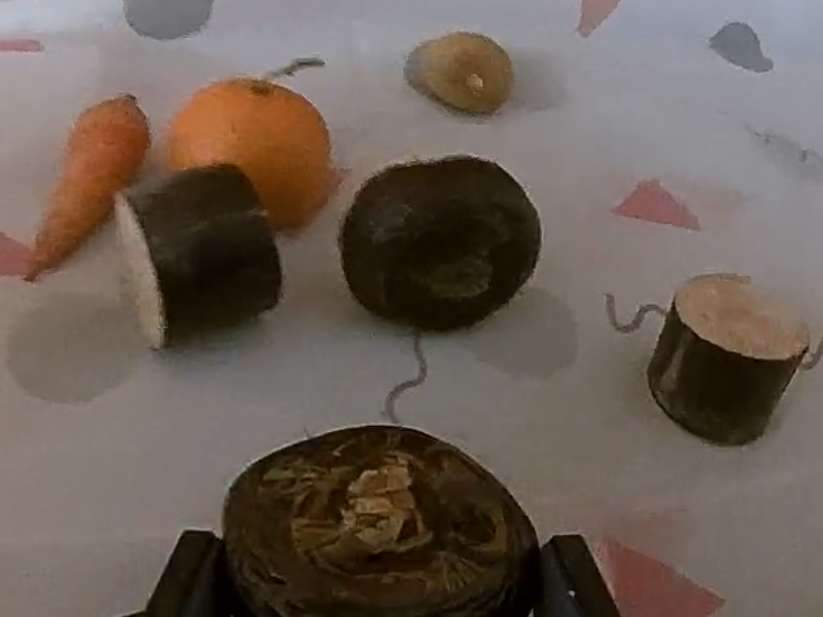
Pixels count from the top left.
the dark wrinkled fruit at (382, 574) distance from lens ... 10 cm
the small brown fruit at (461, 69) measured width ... 3 cm
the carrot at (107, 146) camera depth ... 19 cm
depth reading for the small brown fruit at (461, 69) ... 24 cm
